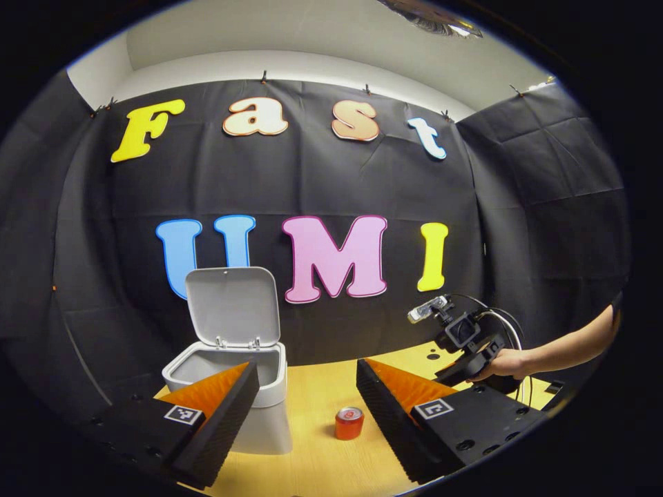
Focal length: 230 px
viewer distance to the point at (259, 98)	60.3 cm
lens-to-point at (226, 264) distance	62.1 cm
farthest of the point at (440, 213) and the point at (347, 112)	The point at (440, 213)
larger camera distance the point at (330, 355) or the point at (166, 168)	The point at (330, 355)
